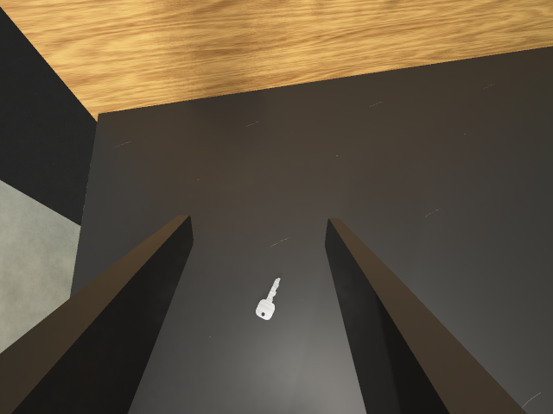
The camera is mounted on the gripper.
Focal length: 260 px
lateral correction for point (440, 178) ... right
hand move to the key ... right: 0.1 centimeters, then down: 15.5 centimeters, then forward: 10.6 centimeters
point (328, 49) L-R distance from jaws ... right: 9.7 centimeters
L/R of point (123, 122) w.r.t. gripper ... left
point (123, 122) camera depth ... 42.4 centimeters
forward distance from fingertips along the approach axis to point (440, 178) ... 23.2 centimeters
